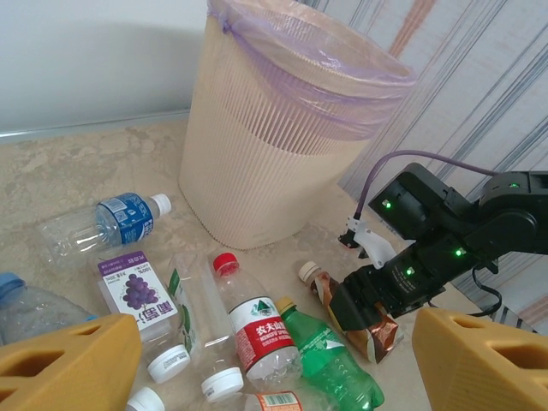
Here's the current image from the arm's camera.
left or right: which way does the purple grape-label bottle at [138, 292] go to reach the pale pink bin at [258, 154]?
Right

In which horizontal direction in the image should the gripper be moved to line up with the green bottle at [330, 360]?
Right

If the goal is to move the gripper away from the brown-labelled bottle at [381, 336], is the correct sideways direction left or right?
Left

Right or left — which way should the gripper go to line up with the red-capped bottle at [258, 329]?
Left

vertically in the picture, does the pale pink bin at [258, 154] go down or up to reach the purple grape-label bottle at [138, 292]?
Down

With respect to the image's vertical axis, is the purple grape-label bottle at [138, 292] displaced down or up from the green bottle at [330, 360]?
Up

